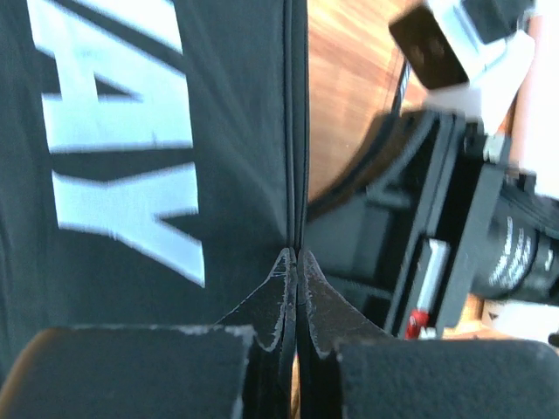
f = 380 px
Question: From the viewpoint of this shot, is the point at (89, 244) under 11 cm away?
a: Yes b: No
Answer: b

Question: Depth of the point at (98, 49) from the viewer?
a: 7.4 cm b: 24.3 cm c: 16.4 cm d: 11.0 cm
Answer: c

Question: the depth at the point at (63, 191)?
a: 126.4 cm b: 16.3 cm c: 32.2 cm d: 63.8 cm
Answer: b

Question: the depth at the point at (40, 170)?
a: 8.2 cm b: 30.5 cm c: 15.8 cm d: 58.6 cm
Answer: c

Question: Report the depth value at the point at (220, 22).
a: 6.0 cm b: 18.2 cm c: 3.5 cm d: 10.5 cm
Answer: b

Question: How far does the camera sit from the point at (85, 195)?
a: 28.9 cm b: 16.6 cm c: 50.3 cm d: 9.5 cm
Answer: b

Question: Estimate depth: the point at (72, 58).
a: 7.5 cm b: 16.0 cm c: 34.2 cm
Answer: b

